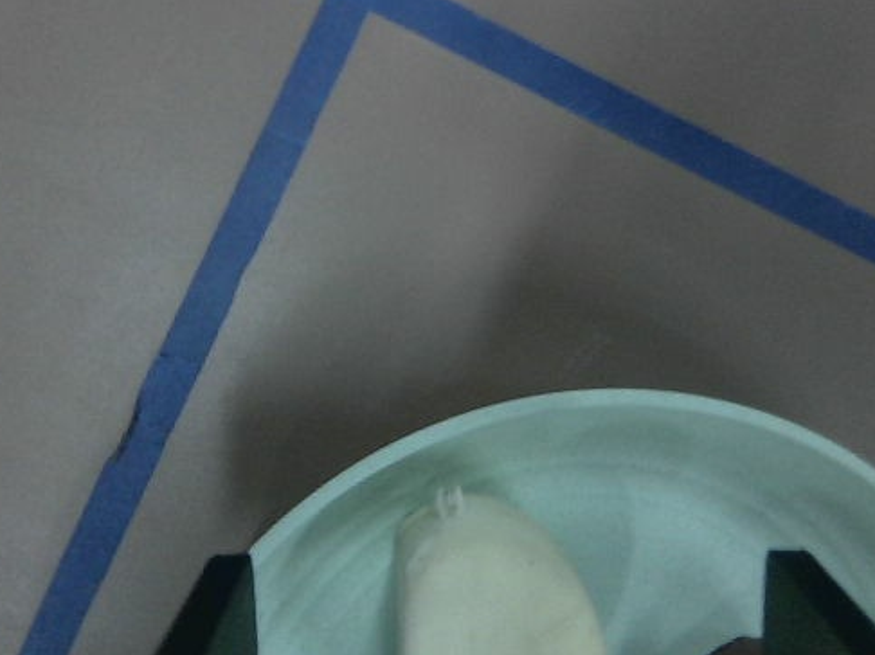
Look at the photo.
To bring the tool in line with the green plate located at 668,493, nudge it right.
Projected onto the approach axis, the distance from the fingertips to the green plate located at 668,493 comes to 32 mm.
